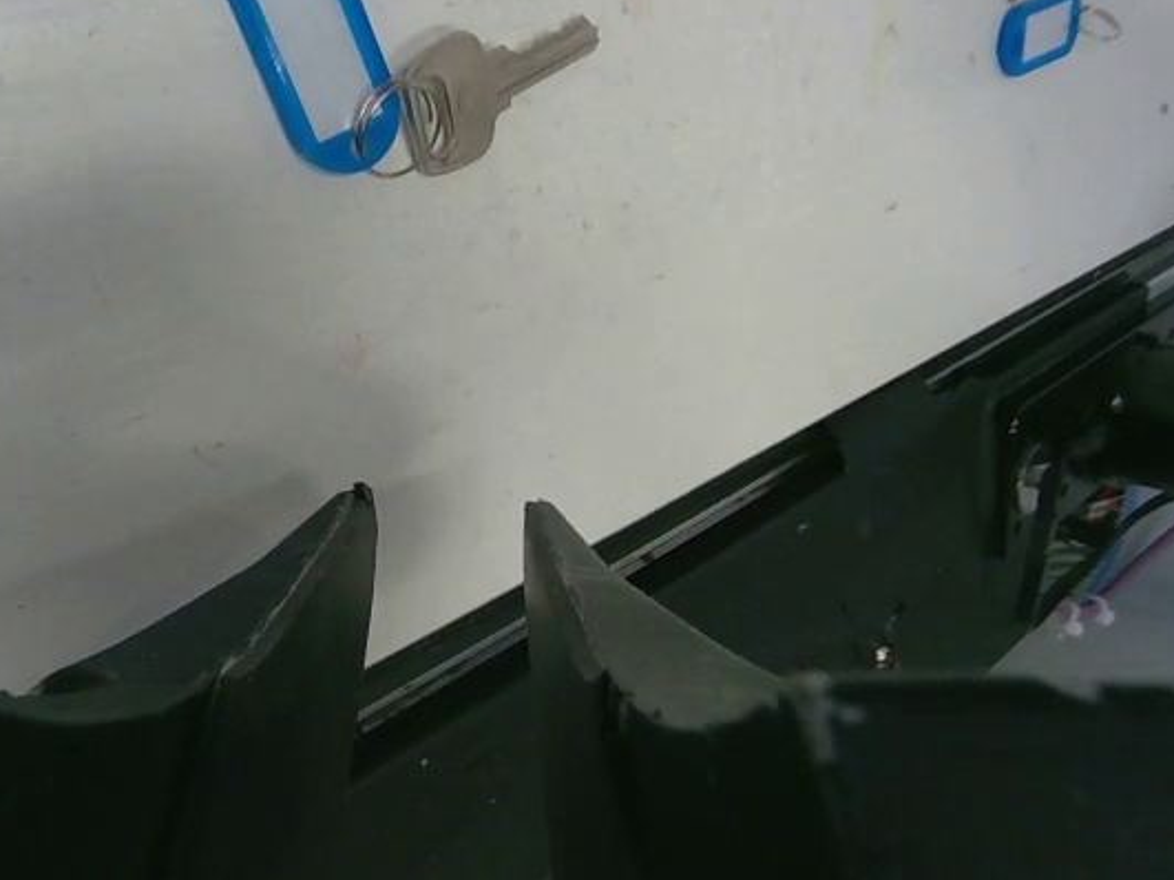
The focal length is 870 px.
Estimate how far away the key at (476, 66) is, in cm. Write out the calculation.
Actual size ≈ 1.8 cm
Edge pixels: (447, 35), (509, 101)
Size in the image = √((509 − 447)² + (101 − 35)²) = 91 px
Distance = focal length × actual size ÷ size in the image = 870 × 1.8 ÷ 91 = 17.2 cm
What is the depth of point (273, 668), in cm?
7.8
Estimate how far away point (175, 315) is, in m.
0.15
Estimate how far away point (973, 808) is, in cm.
3.0
